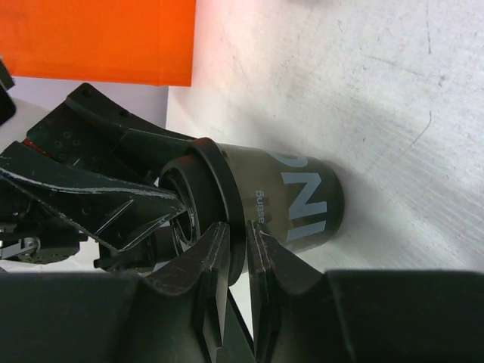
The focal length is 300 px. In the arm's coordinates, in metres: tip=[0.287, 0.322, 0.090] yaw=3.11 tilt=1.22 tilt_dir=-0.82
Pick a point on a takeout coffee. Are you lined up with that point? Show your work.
Takeout coffee: pixel (295, 200)
Going straight down, the gripper lands at: (238, 217)
Offset right in the image ≈ -0.009 m (measured in the arm's xy plane; from this camera angle, the point appears right of the landing spot)
Offset up in the image ≈ 0.003 m
Image right, in the arm's axes = (cos(yaw), sin(yaw)) = (cos(3.11), sin(3.11)) = (-1.000, 0.032)
Image up, in the arm's axes = (-sin(yaw), cos(yaw)) = (-0.032, -1.000)
Move = offset right × image right + offset up × image up = -0.009 × (-1.000, 0.032) + 0.003 × (-0.032, -1.000) = (0.009, -0.003) m
Goal = tip + move = (0.287, 0.322) + (0.009, -0.003) = (0.296, 0.319) m
Distance to move = √(0.009² + (-0.003)²) = 0.009 m
Lined up (within 0.02 m)? 0.009 < 0.02, so yes
